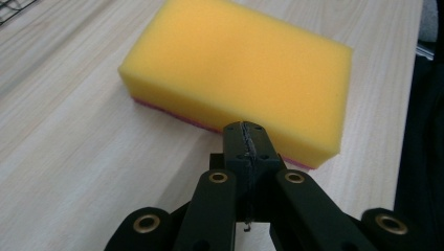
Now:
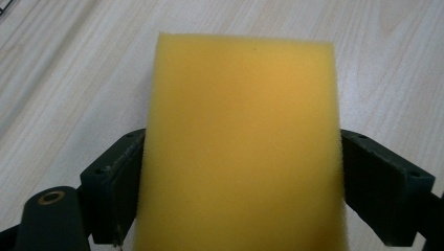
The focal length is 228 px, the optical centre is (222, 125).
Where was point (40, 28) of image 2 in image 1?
[64, 13]
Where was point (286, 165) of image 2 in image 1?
[248, 99]
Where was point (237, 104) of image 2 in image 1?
[214, 58]
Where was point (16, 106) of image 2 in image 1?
[34, 63]
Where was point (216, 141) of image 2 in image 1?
[197, 79]
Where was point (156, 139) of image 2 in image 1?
[152, 77]
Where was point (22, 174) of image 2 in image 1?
[30, 113]
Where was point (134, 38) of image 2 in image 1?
[138, 26]
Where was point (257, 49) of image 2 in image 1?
[229, 28]
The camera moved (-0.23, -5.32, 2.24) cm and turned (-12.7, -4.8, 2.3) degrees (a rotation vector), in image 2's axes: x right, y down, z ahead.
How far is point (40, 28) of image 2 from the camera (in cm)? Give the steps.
Match in image 1: (64, 13)
Lens distortion: small
Corrected for the turn = (64, 13) rotated by (12.7, 4.8, -2.3) degrees = (65, -42)
Disparity in y = -42 - 28 = -70 px
Pixels from centre = -42 - 125 = -167 px
Depth = (focal length * move down - pixels from centre * move ahead) / disparity = (228 * (-5.32) - (-167) * 2.24) / (-70) = (-1212.96 - (-374.08)) / (-70) = -838.88 / (-70) = 12.0 cm
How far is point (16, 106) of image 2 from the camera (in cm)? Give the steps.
Match in image 1: (34, 63)
Lens distortion: small
Corrected for the turn = (34, 63) rotated by (12.7, 4.8, -2.3) degrees = (47, 18)
Disparity in y = 18 - 106 = -88 px
Pixels from centre = 18 - 125 = -107 px
Depth = (focal length * move down - pixels from centre * move ahead) / disparity = (228 * (-5.32) - (-107) * 2.24) / (-88) = (-1212.96 - (-239.68)) / (-88) = -973.28 / (-88) = 11.1 cm
